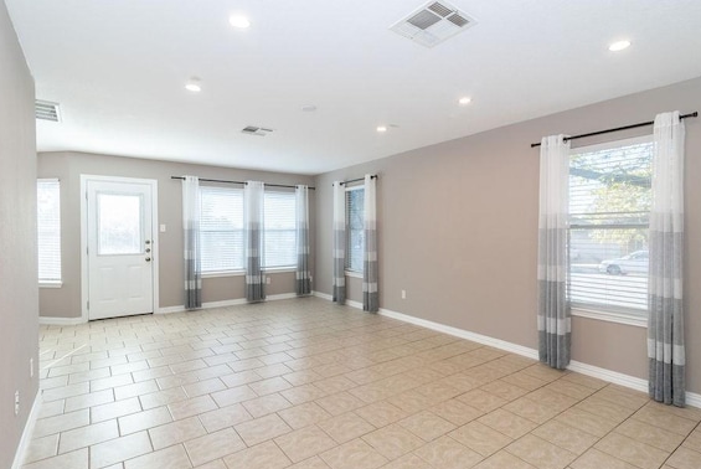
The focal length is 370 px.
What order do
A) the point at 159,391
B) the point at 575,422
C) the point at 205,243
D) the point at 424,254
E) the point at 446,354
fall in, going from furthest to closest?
the point at 205,243 > the point at 424,254 > the point at 446,354 > the point at 159,391 > the point at 575,422

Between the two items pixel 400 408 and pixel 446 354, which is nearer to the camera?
pixel 400 408

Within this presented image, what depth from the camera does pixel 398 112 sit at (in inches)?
152

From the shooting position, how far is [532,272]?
398 cm

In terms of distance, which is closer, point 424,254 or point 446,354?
point 446,354

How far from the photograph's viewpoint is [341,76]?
9.79 feet

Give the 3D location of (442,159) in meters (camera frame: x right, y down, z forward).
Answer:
(1.26, -1.02, 5.09)

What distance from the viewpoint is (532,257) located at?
13.1 ft

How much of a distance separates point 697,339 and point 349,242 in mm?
5059

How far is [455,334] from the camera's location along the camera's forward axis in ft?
15.9

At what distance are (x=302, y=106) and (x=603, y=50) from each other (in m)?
2.47

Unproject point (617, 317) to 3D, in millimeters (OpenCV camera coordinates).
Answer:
(2468, 764, 3347)

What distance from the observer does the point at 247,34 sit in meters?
2.37

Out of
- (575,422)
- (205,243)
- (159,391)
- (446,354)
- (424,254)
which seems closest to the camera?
(575,422)

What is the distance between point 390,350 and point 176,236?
4311mm

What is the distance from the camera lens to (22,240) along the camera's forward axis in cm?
255

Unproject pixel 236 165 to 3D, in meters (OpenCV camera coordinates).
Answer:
(-2.05, -1.23, 6.82)

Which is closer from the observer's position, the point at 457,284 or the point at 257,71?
the point at 257,71

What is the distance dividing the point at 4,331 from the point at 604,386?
441cm

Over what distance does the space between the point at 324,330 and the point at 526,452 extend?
10.7ft

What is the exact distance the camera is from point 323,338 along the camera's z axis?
4.84m

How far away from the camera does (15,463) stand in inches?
84.1

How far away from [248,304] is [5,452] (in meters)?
5.05
